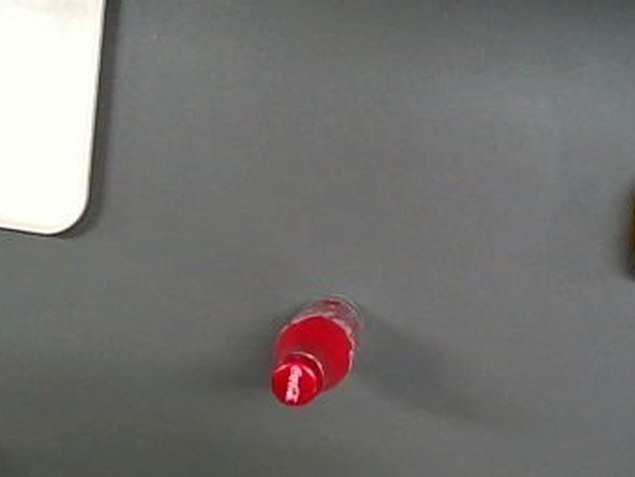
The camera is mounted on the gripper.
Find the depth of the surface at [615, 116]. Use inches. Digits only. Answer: 21.6
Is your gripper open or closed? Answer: Can't tell, the gripper isn't in view
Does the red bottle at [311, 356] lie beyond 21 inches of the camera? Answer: no
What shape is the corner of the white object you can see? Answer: The corner of the white object is rounded.
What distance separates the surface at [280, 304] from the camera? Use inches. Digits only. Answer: 23.2
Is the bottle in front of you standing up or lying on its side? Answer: Standing upright
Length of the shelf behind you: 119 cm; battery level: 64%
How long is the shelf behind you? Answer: 119 cm
